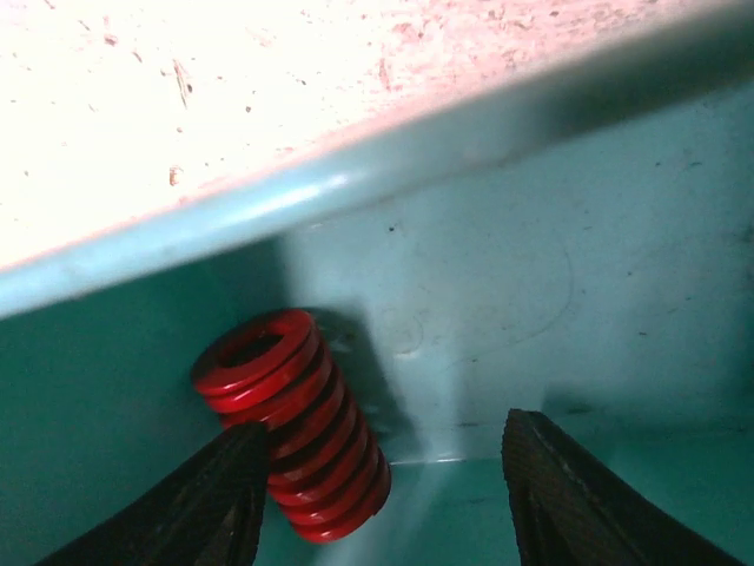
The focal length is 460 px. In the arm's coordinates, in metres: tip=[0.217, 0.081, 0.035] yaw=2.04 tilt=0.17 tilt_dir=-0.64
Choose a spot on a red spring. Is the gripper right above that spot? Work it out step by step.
Red spring: pixel (271, 372)
Where the gripper would land: (392, 363)
Error right in the image ≈ -0.024 m
Error up in the image ≈ 0.010 m
Image right, in the arm's axes = (cos(yaw), sin(yaw)) = (cos(2.04), sin(2.04)) = (-0.452, 0.892)
Image up, in the arm's axes = (-sin(yaw), cos(yaw)) = (-0.892, -0.452)
Move = error right * image right + error up * image up = -0.024 * (-0.452, 0.892) + 0.010 * (-0.892, -0.452) = (0.002, -0.026) m
New position = tip + move = (0.217, 0.081) + (0.002, -0.026) = (0.219, 0.055) m
Length of the move = sqrt(0.002^2 + (-0.026)^2) = 0.026 m
Lined up (within 0.02 m)? 0.026 >= 0.02, so no
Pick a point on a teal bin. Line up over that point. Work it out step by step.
Teal bin: pixel (535, 247)
Where the gripper would land: (392, 363)
Error right in the image ≈ 0.029 m
Error up in the image ≈ 0.036 m
Image right, in the arm's axes = (cos(yaw), sin(yaw)) = (cos(2.04), sin(2.04)) = (-0.452, 0.892)
Image up, in the arm's axes = (-sin(yaw), cos(yaw)) = (-0.892, -0.452)
Move = error right * image right + error up * image up = 0.029 * (-0.452, 0.892) + 0.036 * (-0.892, -0.452) = (-0.045, 0.010) m
New position = tip + move = (0.217, 0.081) + (-0.045, 0.010) = (0.172, 0.091) m
Length of the move = sqrt((-0.045)^2 + 0.010^2) = 0.046 m
Lined up before the move (within 0.02 m)? 0.046 >= 0.02, so no
